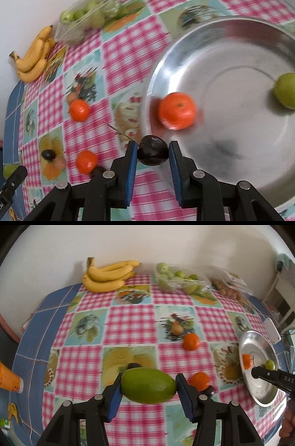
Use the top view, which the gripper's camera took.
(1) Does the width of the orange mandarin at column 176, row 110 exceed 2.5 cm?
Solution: yep
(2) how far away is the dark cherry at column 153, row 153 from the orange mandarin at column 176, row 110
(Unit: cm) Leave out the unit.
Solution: 5.4
